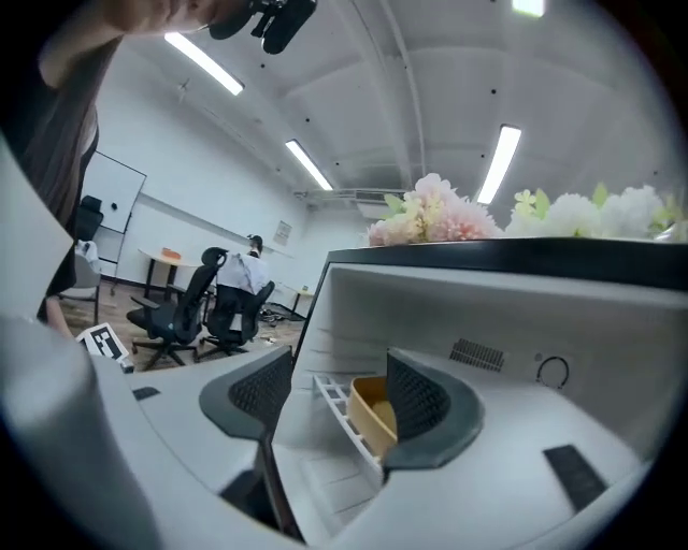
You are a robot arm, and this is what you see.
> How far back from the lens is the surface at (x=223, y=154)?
2259 mm
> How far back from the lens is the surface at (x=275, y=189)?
3539 mm
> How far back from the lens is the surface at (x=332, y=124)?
2077 mm
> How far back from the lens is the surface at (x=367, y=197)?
3160 mm
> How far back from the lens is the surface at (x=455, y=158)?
2026 mm
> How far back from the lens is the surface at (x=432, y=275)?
105 mm
